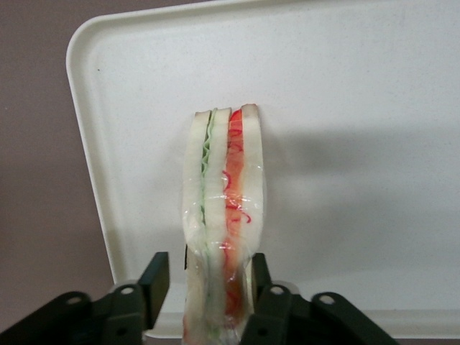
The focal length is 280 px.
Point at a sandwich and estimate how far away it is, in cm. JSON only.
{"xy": [221, 208], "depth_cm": 15.2}
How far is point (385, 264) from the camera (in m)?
0.228
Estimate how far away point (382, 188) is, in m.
0.212
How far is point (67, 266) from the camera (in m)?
0.259
